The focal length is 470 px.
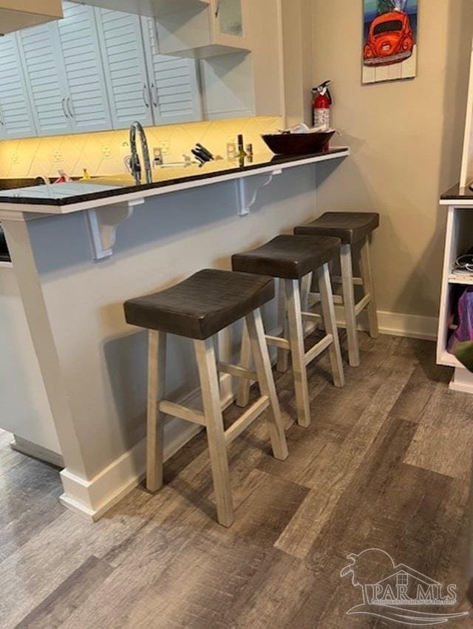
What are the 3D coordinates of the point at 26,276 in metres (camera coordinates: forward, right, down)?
(1.39, -0.62, -0.11)

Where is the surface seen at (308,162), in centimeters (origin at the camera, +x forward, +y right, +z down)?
(235, 36, -76)

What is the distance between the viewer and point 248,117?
2.57m

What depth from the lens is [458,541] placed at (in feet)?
4.75

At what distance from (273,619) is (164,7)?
2.50m

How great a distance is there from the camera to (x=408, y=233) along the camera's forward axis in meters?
2.68

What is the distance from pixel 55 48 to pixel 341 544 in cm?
361

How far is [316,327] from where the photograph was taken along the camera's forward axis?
300cm

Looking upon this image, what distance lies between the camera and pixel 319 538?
150 cm

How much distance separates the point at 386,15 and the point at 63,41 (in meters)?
2.21

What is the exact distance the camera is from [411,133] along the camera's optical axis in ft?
8.19

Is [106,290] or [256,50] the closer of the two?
[106,290]

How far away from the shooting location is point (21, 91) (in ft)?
12.1

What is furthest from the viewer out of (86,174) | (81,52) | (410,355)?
(86,174)

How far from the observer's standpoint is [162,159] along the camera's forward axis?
3.52 meters

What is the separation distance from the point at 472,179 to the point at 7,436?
8.30 ft

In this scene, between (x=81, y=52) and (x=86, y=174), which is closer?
(x=81, y=52)

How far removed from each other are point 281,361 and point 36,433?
1268mm

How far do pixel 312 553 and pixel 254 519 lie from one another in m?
0.23

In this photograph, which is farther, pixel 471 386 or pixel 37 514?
pixel 471 386

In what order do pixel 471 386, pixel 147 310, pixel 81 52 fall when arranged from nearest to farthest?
pixel 147 310 → pixel 471 386 → pixel 81 52

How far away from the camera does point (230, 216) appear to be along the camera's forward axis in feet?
7.12

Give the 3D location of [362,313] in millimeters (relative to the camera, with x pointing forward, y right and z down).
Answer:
(2949, 794, -9)
